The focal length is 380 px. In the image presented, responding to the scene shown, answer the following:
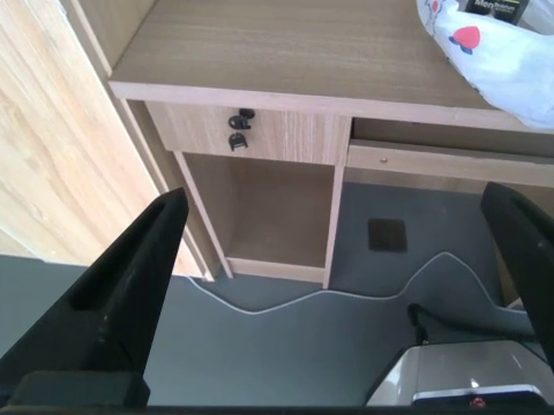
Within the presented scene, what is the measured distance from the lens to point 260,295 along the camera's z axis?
1091mm

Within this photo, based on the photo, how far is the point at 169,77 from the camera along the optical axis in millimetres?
514

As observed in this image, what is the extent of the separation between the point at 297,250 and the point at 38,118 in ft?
2.09

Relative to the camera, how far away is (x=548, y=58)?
0.39 meters

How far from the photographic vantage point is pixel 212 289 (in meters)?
1.11

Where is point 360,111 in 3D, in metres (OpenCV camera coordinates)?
(0.107, -0.122, 0.489)

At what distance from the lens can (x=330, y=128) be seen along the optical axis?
0.54m

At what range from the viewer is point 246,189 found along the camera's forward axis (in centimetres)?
112.4

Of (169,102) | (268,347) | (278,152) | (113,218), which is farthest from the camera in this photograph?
(268,347)

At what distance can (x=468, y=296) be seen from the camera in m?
1.05

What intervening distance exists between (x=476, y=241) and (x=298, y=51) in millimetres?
903

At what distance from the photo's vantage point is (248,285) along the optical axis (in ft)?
3.65

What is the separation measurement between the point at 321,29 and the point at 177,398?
882 mm

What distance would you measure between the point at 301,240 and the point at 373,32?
591 mm

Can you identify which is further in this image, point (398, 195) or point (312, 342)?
point (398, 195)

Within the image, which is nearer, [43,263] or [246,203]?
[246,203]

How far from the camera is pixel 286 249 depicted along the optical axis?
3.347ft

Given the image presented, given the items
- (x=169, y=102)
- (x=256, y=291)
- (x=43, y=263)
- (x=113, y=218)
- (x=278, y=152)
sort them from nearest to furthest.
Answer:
1. (x=169, y=102)
2. (x=278, y=152)
3. (x=113, y=218)
4. (x=256, y=291)
5. (x=43, y=263)

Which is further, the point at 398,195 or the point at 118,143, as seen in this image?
the point at 398,195

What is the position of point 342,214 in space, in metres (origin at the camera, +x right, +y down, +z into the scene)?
(0.211, 0.026, 1.229)

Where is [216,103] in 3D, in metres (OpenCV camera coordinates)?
(-0.078, -0.137, 0.516)

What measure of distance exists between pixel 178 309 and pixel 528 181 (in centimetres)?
89.2

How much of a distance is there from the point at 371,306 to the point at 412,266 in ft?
0.59
